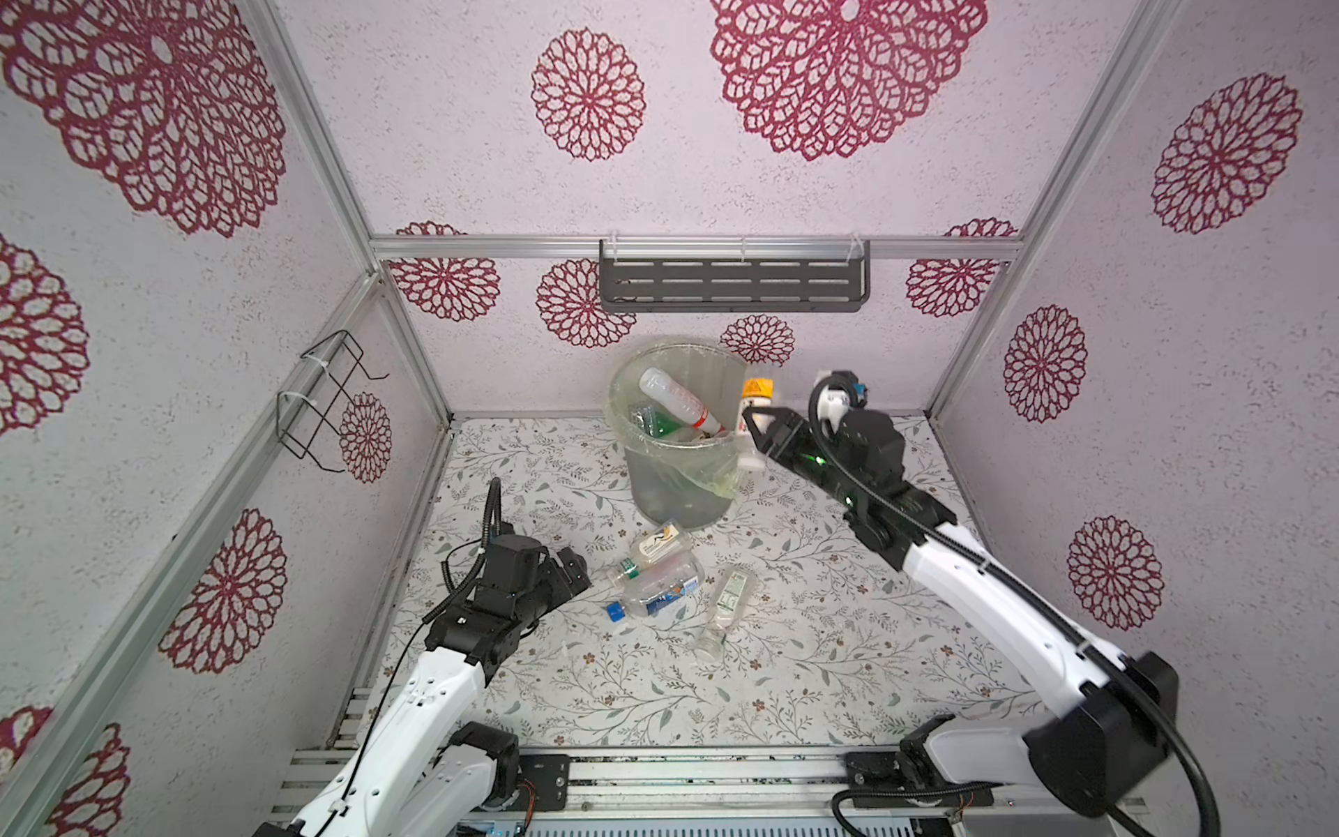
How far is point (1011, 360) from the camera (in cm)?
102.3
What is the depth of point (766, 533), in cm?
102.7
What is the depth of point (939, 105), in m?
0.797
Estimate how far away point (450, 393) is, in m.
1.228
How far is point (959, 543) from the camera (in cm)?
51.5
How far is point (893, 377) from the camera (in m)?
1.222
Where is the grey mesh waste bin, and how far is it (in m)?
(671, 499), 1.033 m
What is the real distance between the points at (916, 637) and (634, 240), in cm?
85.4
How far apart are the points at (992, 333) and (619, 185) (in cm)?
80.2
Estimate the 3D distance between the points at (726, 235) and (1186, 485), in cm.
77.3
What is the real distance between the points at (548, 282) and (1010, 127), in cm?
82.1
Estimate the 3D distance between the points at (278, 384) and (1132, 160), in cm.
127.6
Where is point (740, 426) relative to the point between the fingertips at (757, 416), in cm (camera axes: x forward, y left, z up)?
-2.0, 2.8, -1.5
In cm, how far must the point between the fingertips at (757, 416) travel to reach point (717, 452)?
9.4
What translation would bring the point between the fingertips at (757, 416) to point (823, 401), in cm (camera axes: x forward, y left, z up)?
-8.0, -7.1, 1.2
